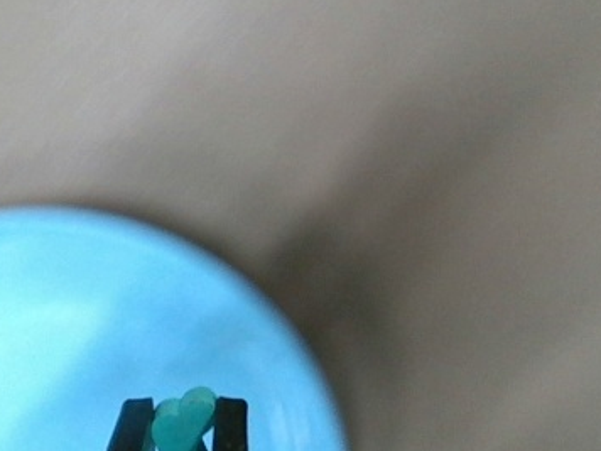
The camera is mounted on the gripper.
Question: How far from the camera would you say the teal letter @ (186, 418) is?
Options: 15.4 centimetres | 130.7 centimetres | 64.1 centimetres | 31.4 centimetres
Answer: 15.4 centimetres

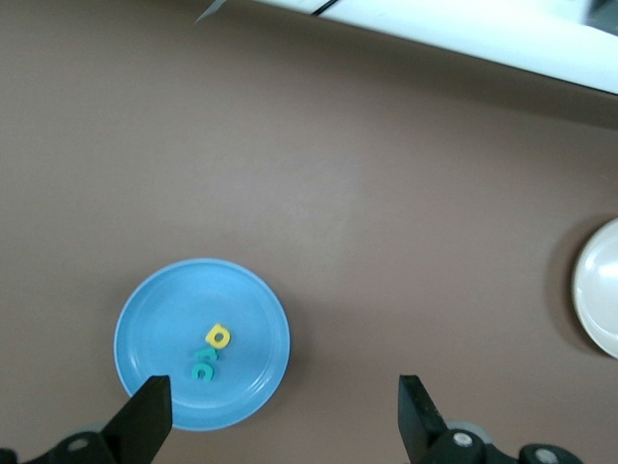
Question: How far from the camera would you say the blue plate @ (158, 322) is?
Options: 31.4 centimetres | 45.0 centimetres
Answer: 45.0 centimetres

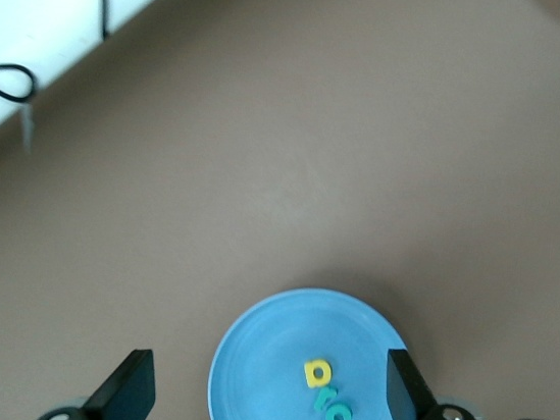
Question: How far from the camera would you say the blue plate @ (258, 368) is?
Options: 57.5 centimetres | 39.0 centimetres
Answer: 39.0 centimetres

